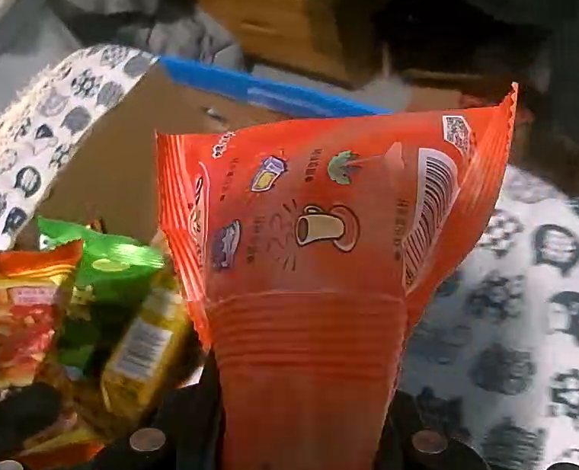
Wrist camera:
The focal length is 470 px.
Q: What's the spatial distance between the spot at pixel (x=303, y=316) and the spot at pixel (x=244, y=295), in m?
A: 0.013 m
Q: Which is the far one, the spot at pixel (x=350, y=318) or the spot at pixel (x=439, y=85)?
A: The spot at pixel (x=439, y=85)
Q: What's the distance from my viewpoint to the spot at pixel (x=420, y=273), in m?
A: 0.090 m
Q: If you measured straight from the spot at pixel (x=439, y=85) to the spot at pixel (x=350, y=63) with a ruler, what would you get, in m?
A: 0.173 m
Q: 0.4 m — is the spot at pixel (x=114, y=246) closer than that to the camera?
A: Yes
